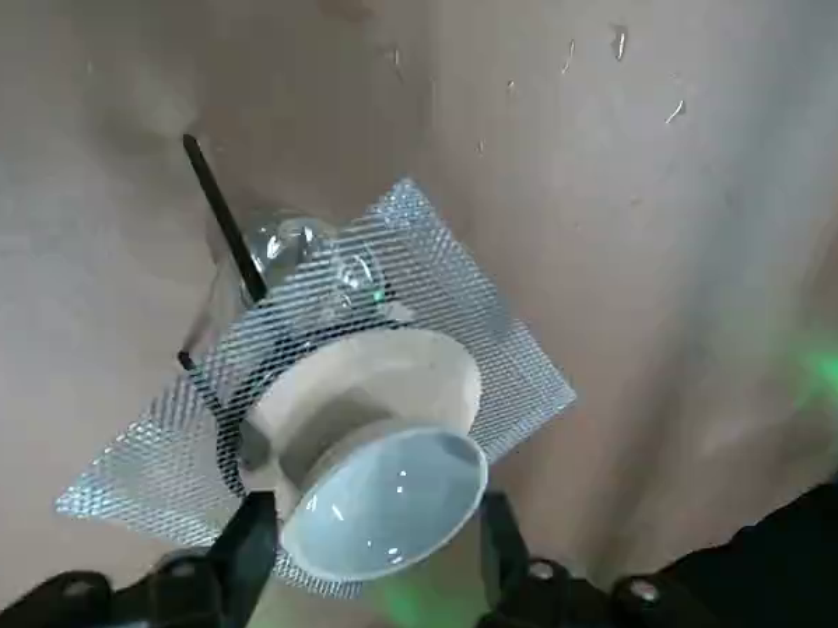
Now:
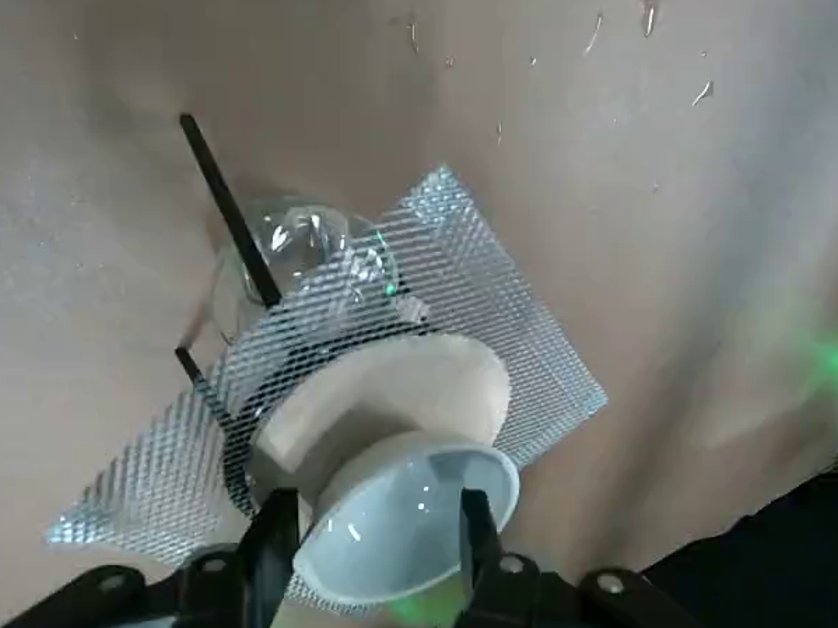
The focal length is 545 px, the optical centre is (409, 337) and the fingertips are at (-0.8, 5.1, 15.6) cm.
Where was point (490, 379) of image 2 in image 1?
[460, 372]
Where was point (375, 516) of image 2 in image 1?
[357, 497]
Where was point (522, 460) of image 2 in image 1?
[496, 452]
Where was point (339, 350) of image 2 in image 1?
[319, 341]
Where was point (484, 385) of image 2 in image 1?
[455, 377]
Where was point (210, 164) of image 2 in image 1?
[209, 180]
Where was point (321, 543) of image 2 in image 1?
[306, 521]
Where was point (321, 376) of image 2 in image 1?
[302, 364]
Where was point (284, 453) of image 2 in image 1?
[271, 436]
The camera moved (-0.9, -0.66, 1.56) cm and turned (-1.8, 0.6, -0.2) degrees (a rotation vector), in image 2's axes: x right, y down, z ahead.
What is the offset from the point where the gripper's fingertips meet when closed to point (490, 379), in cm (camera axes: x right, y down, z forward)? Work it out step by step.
Match in image 1: (460, 372)
Lens distortion: small
Corrected for the turn = (460, 372) rotated by (1.8, -0.6, 0.2) degrees = (454, 355)
Parallax in x = 454 - 490 = -36 px
Pixels from centre = 454 - 409 = 45 px
Depth = (focal length · move right - pixels from centre · move ahead) / parallax = (545 · (-0.9) - 45 · 1.56) / (-36) = (-490.5 - 70.2) / (-36) = -560.7 / (-36) = 15.6 cm
Right of the camera = (x - centre x) · depth / focal length = (490 - 409) · 15.6 / 545 = 2.3 cm
Down from the camera = (y - centre y) · depth / focal length = (379 - 337) · 15.6 / 545 = 1.2 cm
From the fingertips = (right, down, depth) - fingertips = (2.3, 1.2, 15.6) - (-0.8, 5.1, 15.6) = (3.1, -3.9, 0.0) cm
Between the fingers? no
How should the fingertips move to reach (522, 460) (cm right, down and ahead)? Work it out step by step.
Match in image 1: (496, 452)
Lens distortion: small
Corrected for the turn = (496, 452) rotated by (1.8, -0.6, 0.2) degrees = (489, 434)
Parallax in x = 489 - 522 = -33 px
Pixels from centre = 489 - 409 = 80 px
Depth = (focal length · move right - pixels from centre · move ahead) / parallax = (545 · (-0.9) - 80 · 1.56) / (-33) = (-490.5 - 124.8) / (-33) = -615.3 / (-33) = 18.6 cm
Right of the camera = (x - centre x) · depth / focal length = (522 - 409) · 18.6 / 545 = 3.9 cm
Down from the camera = (y - centre y) · depth / focal length = (460 - 337) · 18.6 / 545 = 4.2 cm
From the fingertips = (right, down, depth) - fingertips = (3.9, 4.2, 18.6) - (-0.8, 5.1, 15.6) = (4.7, -0.9, 3.0) cm
Between the fingers? no
